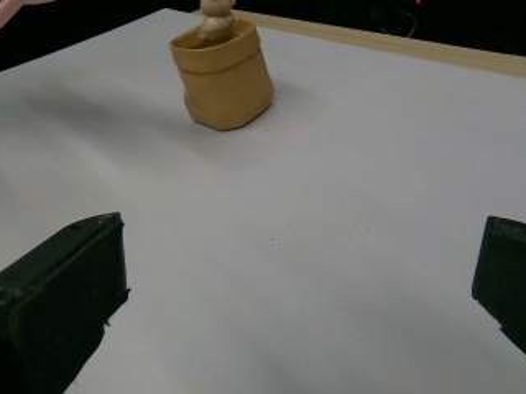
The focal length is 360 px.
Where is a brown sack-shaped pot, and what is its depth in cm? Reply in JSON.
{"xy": [222, 69], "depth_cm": 29.1}
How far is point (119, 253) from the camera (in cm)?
8.4
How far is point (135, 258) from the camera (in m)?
0.23
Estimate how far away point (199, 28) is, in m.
0.33
